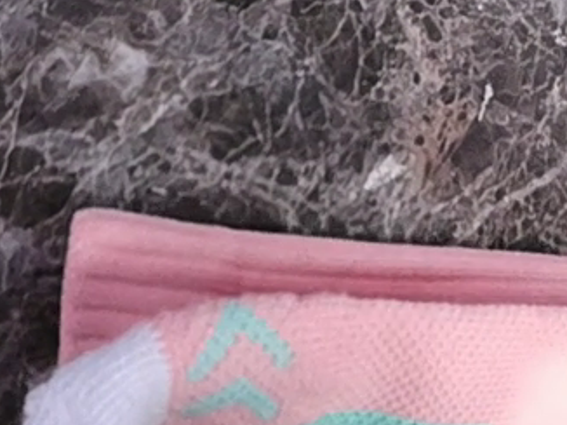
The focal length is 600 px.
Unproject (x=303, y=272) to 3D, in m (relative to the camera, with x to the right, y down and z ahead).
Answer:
(0.004, 0.010, 0.104)

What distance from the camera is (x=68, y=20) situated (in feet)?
0.328

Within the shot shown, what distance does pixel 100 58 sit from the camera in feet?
0.331

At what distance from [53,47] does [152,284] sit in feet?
0.151

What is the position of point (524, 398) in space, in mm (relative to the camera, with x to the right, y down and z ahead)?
(43, 32, 97)

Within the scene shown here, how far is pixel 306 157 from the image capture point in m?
0.110

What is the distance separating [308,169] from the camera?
109 millimetres

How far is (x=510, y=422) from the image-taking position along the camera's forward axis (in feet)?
0.318

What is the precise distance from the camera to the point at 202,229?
10.2 centimetres

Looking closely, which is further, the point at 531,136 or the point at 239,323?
the point at 531,136

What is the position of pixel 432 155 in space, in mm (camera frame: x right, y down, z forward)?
(30, -11, 116)

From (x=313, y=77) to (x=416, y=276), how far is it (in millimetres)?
42

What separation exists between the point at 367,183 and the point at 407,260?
0.053ft

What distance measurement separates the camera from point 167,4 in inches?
4.13

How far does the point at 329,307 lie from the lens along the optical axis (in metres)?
0.089

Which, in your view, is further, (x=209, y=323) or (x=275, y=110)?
(x=275, y=110)

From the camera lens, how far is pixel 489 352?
0.311 ft

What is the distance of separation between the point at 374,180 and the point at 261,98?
2.6 centimetres

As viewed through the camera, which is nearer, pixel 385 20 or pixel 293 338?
pixel 293 338

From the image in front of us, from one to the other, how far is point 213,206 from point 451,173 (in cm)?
4.8

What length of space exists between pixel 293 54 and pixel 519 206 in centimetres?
5.7
